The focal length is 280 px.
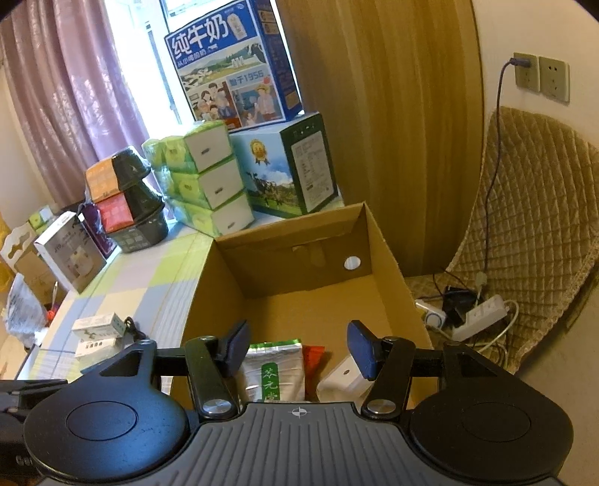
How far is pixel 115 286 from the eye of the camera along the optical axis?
23.04 inches

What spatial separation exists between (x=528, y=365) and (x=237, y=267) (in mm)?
838

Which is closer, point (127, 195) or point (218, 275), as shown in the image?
point (218, 275)

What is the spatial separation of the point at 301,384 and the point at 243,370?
6.9 cm

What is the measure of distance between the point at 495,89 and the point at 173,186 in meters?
0.861

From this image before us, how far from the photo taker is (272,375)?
28.8 centimetres

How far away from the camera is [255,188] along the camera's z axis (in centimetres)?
61.7

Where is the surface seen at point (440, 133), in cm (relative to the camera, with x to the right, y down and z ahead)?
(38.1, -33.9, 63.2)

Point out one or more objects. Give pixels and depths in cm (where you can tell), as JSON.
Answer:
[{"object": "silver tea pouch", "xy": [275, 369], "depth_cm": 29.5}, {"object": "black cable", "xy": [131, 325]}, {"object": "white square container", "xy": [343, 376], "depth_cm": 27.8}, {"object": "open cardboard box", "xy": [202, 295], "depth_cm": 31.2}, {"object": "orange packet", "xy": [313, 359], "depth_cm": 32.5}, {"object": "power strip", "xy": [483, 314], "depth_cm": 55.8}]

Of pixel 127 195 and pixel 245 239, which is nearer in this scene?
pixel 245 239

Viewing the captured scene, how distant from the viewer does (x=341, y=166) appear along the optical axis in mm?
690

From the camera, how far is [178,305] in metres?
0.485

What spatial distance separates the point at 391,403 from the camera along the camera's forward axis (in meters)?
0.057

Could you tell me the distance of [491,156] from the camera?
535 millimetres

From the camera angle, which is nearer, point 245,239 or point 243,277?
point 245,239

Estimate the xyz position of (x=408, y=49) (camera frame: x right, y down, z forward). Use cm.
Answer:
(25.9, -49.7, 49.2)

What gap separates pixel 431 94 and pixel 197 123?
55.9 cm

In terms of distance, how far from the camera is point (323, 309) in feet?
1.330
